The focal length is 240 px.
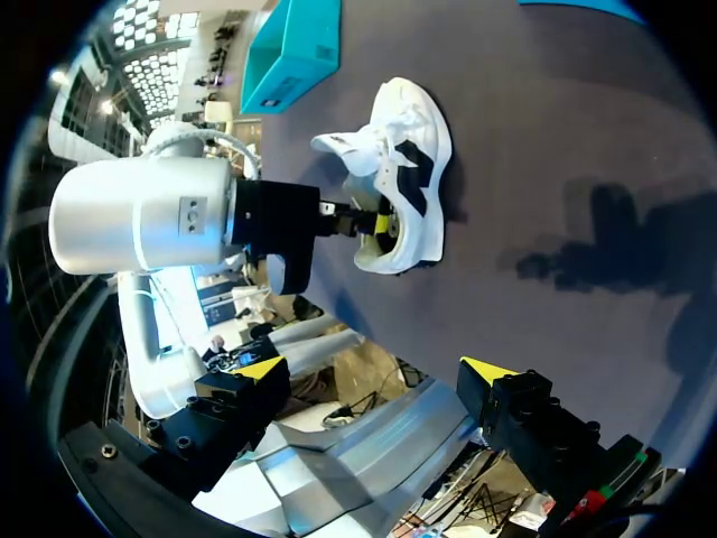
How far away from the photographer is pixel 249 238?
17.7 cm

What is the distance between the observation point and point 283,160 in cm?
66.3

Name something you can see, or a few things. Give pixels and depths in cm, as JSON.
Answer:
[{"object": "shoe", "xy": [412, 168], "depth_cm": 26.4}]

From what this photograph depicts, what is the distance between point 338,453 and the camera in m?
0.503

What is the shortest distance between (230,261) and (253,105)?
238.3cm

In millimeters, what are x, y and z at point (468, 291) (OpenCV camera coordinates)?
(137, 24, 324)

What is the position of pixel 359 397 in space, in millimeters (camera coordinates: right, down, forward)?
(-180, 1423, 2493)

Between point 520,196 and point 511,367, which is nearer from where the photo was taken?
point 520,196

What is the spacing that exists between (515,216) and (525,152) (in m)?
0.081

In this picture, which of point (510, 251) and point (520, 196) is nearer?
point (520, 196)

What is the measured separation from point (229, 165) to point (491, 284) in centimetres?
32.8

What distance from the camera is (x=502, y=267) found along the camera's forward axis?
27.5 cm

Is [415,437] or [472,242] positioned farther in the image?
[415,437]

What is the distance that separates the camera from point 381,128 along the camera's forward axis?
24.3 centimetres

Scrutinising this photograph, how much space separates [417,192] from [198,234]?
23.9 cm

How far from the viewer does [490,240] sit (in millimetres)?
279

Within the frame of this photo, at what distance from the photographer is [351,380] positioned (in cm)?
251.7

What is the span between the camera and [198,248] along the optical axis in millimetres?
143
